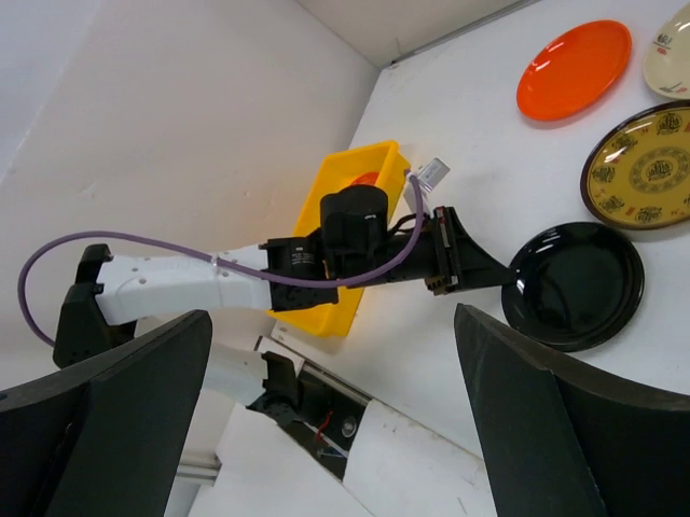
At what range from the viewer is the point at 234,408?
92.8cm

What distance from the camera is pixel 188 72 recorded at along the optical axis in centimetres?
84.1

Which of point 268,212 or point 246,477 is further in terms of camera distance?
point 268,212

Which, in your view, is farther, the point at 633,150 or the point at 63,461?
the point at 633,150

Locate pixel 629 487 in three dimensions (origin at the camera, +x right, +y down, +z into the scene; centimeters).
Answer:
(4.0, 3.2, 6.0)

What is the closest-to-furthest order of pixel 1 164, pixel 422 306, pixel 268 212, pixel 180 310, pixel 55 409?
1. pixel 55 409
2. pixel 180 310
3. pixel 422 306
4. pixel 1 164
5. pixel 268 212

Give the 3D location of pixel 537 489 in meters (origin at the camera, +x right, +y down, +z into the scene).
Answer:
(0.039, 0.047, 0.086)

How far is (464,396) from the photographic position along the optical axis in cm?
51.5

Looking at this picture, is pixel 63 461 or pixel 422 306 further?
pixel 422 306

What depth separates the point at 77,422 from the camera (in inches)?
3.00

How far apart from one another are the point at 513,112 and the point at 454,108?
139 millimetres

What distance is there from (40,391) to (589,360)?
1.520 ft

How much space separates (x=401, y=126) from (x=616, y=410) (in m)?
0.86

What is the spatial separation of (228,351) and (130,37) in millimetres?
624

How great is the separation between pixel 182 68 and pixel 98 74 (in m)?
0.15

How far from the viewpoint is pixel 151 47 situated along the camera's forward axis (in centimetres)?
80.3

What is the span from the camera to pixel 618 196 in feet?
1.52

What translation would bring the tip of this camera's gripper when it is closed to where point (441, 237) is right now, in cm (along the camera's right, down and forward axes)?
(11.2, -4.7, 33.3)

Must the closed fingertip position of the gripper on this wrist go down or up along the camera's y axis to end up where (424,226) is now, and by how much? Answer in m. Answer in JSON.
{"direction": "up", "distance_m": 0.060}

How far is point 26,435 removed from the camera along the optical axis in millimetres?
64

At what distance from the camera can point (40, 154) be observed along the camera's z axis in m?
0.72

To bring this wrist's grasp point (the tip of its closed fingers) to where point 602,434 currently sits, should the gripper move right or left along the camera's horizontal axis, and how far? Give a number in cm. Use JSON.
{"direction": "right", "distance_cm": 4.3}

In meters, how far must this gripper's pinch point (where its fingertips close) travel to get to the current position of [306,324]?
0.60

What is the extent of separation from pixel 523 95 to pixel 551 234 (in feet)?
0.79

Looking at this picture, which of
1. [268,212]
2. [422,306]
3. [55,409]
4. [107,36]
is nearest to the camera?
[55,409]

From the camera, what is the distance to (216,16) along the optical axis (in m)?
0.86

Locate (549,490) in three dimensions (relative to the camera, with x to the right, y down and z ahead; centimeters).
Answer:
(3.9, 4.4, 8.1)
